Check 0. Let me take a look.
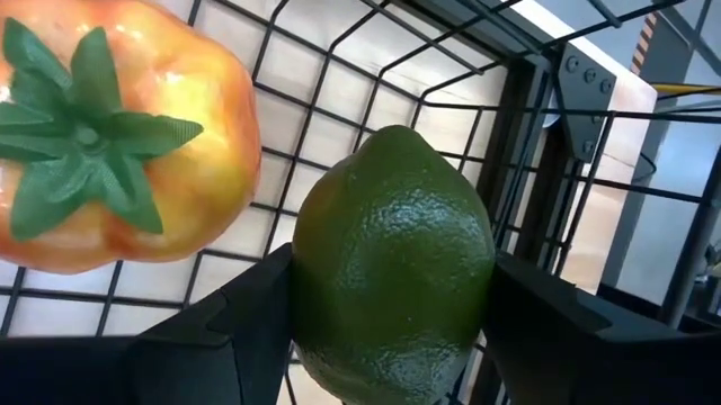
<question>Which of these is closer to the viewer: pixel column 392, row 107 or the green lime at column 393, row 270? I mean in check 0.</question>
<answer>green lime at column 393, row 270</answer>
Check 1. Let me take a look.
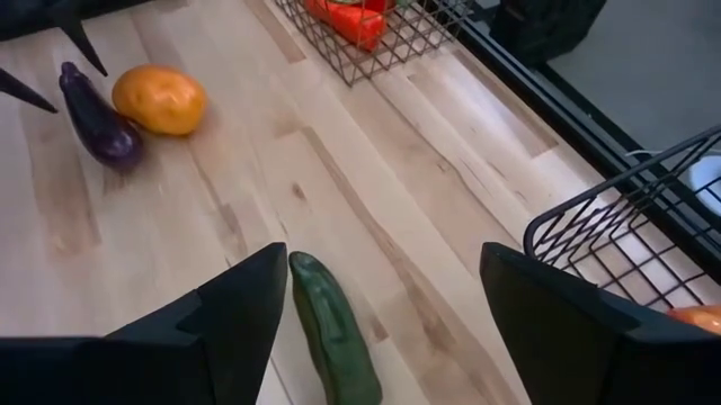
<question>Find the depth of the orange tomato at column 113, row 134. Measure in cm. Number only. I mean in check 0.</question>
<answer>8.3</answer>
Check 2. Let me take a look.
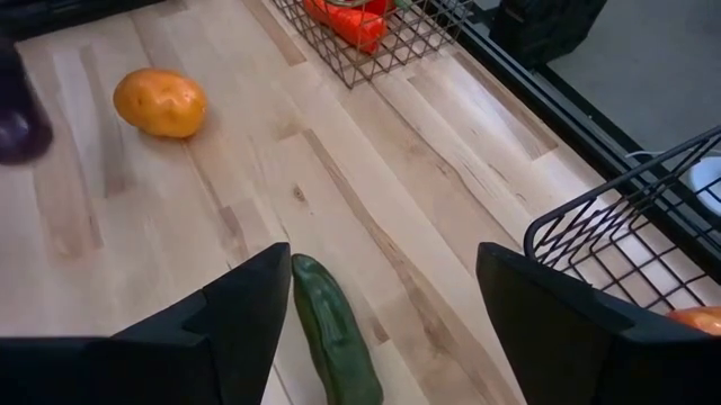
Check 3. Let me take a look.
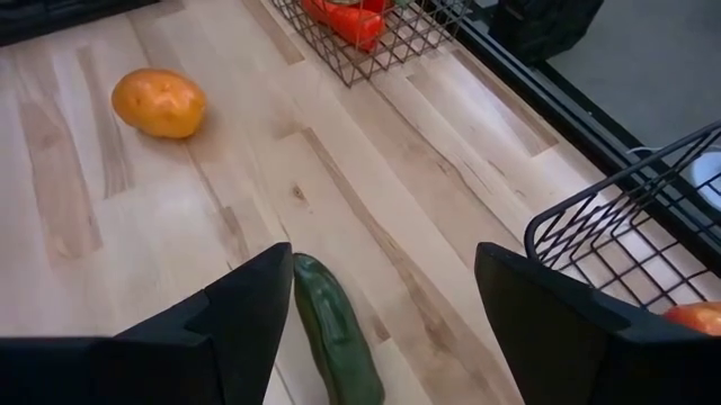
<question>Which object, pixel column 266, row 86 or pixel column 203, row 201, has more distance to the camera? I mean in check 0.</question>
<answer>pixel column 266, row 86</answer>
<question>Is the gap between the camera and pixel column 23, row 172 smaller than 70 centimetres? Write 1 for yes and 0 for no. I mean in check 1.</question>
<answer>1</answer>
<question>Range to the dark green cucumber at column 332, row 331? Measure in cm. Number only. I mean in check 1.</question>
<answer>25.5</answer>
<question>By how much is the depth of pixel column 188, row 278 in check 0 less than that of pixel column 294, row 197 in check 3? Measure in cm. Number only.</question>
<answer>18.9</answer>
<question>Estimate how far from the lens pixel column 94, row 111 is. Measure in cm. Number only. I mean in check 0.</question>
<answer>8.1</answer>
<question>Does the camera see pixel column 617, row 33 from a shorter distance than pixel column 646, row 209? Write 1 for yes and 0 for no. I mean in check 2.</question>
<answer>0</answer>
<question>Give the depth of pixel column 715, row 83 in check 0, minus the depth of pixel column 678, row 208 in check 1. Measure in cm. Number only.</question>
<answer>184.5</answer>
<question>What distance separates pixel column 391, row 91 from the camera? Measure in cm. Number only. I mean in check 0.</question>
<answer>18.9</answer>
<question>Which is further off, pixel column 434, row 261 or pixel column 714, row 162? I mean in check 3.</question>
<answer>pixel column 714, row 162</answer>
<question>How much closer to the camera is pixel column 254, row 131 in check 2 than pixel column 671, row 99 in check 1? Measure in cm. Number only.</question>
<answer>120.3</answer>
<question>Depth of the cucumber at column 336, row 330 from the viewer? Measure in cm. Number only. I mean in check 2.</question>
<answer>25.6</answer>
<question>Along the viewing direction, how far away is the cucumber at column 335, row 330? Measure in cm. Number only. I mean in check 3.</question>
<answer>25.5</answer>
